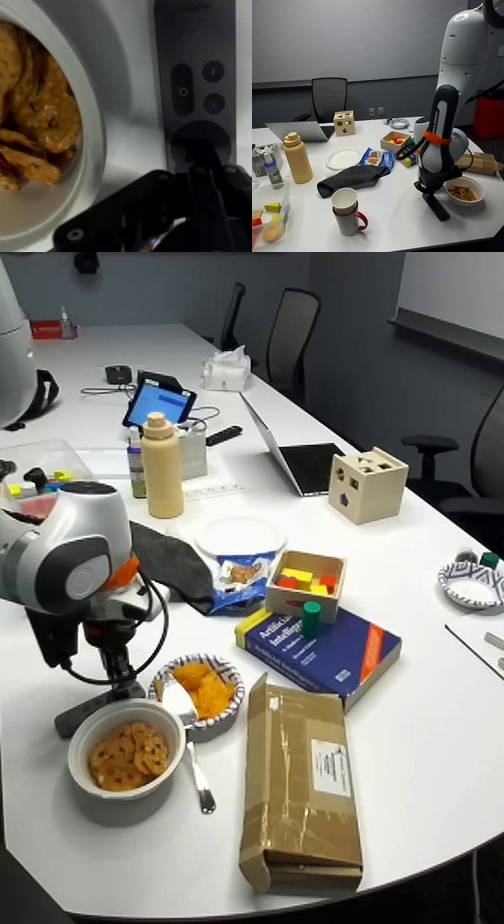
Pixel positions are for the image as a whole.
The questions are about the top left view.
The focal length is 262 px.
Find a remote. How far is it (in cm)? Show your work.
Location: (197, 43)
Opposite edges: (159, 86), (235, 85)
Span in pixels = √((235 − 159)² + (86 − 85)²) = 76 px
Real span ≈ 4.6 cm
Depth = focal length × real span ÷ span in pixels = 262 × 4.6 ÷ 76 = 15.9 cm
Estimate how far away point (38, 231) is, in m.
0.147
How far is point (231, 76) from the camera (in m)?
0.157
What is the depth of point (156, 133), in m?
0.180
